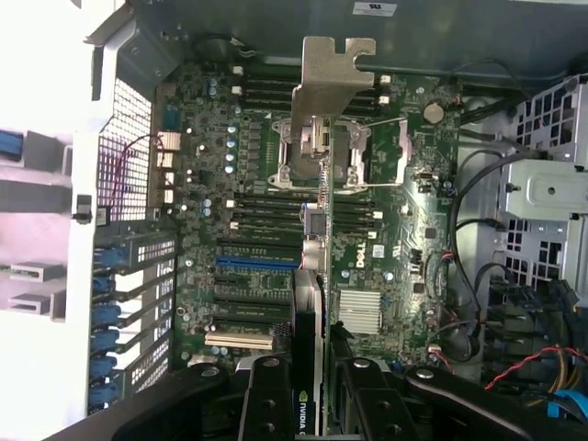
camera to the motherboard at <395, 249> distance pls
a) 23 centimeters
b) 38 centimeters
Answer: b)
what is distance of the point at <506, 317> to the camera
a) 92 centimeters
b) 53 centimeters
c) 31 centimeters
d) 18 centimeters
Answer: c)
distance from camera to the point at <439, 283>?
a) 38 centimeters
b) 120 centimeters
c) 81 centimeters
d) 55 centimeters
Answer: a)
The point at <360, 381> or the point at <373, 128>, farther from camera?
a) the point at <360, 381>
b) the point at <373, 128>
Answer: b)
Could you estimate how far the point at <372, 409> is from the camera?
a) 19 centimeters
b) 8 centimeters
c) 30 centimeters
d) 12 centimeters
Answer: b)
does the camera sit more than 70 centimeters from the point at <527, 41>
a) No
b) Yes
Answer: a)
distance camera the point at <123, 424>
a) 8 centimeters
b) 15 centimeters
Answer: a)
Determine the distance from the point at <527, 41> to the motherboard at <395, 249>.
a) 38 centimeters
b) 69 centimeters
c) 21 centimeters
Answer: c)
